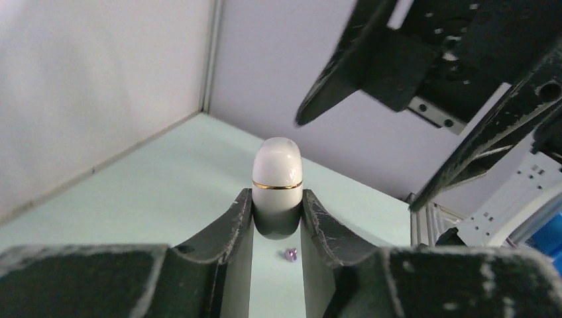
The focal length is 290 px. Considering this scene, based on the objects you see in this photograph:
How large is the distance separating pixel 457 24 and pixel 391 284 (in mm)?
195

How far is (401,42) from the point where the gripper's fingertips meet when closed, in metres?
0.130

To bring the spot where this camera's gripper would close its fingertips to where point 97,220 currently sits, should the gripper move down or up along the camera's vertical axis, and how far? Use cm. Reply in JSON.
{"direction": "down", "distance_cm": 9.3}

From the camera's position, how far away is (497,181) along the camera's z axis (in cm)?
76.6

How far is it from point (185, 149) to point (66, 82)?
30.8 cm

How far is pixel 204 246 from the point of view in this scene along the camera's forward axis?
0.255 feet

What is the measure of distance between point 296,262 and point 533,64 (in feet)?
1.653

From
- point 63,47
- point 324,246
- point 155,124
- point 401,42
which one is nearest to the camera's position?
point 324,246

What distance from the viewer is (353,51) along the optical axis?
0.168 m

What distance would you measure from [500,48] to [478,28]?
16 millimetres

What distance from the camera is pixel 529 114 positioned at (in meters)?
0.133

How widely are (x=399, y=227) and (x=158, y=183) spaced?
59.8 centimetres

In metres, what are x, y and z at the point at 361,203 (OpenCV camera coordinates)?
(0.211, 0.120, 0.767)

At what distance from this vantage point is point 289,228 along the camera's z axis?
0.124 meters

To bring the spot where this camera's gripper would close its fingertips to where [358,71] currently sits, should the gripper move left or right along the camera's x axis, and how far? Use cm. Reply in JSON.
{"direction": "right", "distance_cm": 5.4}

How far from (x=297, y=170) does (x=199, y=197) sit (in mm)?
553

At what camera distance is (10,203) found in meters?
0.493

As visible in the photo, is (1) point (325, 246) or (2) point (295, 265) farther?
(2) point (295, 265)

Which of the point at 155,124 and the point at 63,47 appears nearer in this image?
the point at 63,47

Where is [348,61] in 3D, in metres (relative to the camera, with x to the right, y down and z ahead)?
(0.040, -0.059, 0.173)

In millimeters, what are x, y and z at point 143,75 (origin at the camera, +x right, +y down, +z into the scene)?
(-326, -196, 662)

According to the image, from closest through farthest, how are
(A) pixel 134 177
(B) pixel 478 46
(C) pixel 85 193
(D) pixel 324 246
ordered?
(D) pixel 324 246
(B) pixel 478 46
(C) pixel 85 193
(A) pixel 134 177

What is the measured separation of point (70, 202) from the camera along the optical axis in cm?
53.8

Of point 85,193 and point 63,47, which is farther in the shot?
point 85,193

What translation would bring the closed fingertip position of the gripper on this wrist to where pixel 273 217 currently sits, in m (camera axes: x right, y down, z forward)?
(-0.002, 0.005, -0.030)

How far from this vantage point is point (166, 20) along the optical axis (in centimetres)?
65.8

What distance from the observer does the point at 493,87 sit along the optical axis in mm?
175
